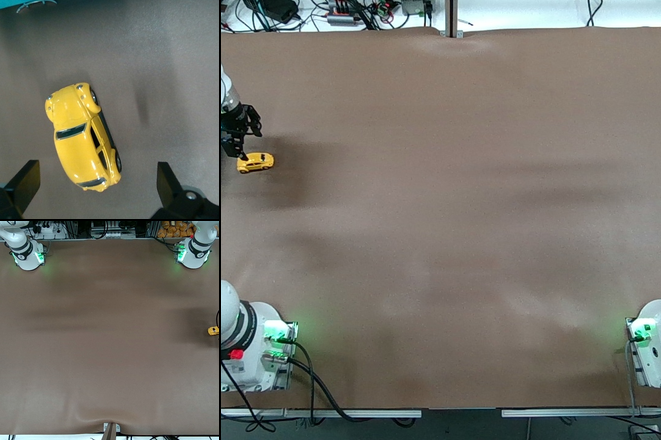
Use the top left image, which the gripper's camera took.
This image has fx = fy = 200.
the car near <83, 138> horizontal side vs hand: left
